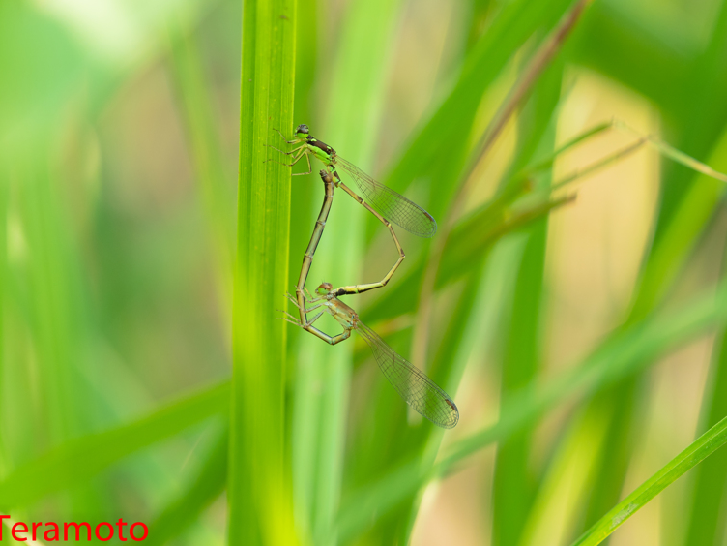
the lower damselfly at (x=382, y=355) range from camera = 4.7 in
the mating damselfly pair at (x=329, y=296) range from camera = 4.6 in
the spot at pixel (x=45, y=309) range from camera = 4.1 in
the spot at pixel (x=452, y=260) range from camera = 4.3 in
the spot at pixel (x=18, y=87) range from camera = 2.2 in
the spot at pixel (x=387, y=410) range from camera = 5.0 in
